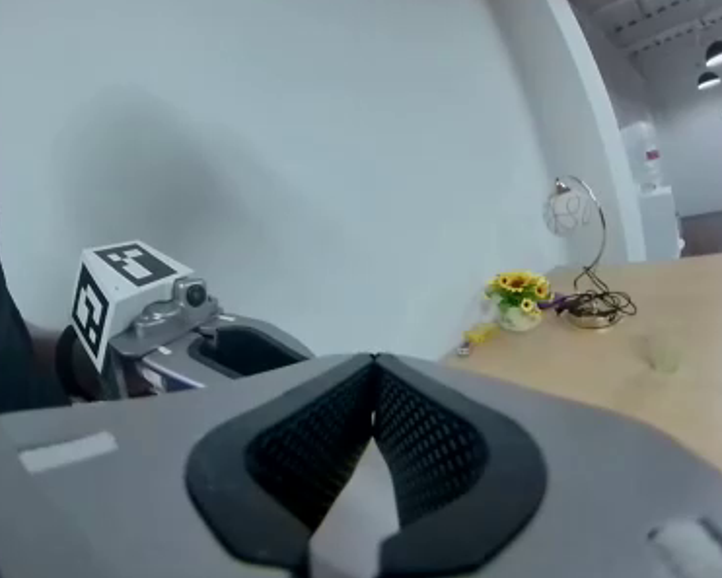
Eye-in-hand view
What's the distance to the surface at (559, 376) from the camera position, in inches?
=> ~22.3 in
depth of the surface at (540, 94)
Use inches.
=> ~42.6 in
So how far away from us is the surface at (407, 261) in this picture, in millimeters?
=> ~777 mm
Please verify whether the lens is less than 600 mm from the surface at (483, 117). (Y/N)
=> N
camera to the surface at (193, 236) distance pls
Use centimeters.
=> ~53.5 cm
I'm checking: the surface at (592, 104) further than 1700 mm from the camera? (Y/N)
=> N
